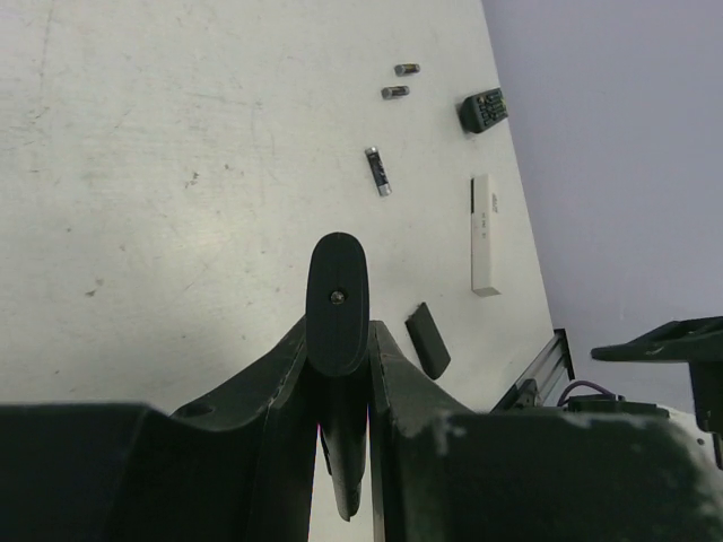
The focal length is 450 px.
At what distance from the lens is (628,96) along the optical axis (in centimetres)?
66.3

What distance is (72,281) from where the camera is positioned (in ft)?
0.612

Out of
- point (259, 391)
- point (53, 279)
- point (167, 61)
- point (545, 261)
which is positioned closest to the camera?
point (259, 391)

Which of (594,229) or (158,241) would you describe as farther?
(594,229)

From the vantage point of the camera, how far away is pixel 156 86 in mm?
232

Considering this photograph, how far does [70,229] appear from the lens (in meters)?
0.189

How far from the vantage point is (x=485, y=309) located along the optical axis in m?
0.532

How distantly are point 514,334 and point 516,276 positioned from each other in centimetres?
9.4

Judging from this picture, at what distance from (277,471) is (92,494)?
4.1 centimetres

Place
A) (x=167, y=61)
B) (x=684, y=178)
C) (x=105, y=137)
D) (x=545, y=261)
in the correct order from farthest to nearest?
(x=545, y=261) > (x=684, y=178) > (x=167, y=61) > (x=105, y=137)

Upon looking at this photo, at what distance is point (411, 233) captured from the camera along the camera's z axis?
0.421 m

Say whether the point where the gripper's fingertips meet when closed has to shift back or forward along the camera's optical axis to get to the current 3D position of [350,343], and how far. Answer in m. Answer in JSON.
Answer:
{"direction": "back", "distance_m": 0.056}

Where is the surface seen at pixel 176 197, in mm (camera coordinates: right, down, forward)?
(-96, -41, 232)

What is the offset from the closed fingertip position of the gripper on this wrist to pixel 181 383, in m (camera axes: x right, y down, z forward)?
(-0.083, 0.036, 0.068)

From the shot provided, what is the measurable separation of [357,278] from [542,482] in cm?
7.4

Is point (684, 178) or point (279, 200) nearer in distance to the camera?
point (279, 200)

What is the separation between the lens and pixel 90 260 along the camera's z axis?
0.194 meters

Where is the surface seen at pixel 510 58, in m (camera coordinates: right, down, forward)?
(0.256, -0.370, 0.747)

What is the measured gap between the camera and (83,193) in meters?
0.195

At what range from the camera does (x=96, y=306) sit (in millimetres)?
193

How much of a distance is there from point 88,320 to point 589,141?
741mm

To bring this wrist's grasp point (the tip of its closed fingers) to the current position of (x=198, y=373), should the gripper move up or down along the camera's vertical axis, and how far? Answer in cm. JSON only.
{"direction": "down", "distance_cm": 3.3}

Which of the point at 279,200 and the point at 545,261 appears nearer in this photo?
the point at 279,200

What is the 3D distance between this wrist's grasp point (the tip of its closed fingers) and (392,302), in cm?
23.1

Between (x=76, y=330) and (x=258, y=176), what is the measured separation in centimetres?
13.9

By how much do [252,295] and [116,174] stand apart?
0.095m

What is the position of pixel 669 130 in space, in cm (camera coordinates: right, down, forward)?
(45.4, -21.3, 64.2)
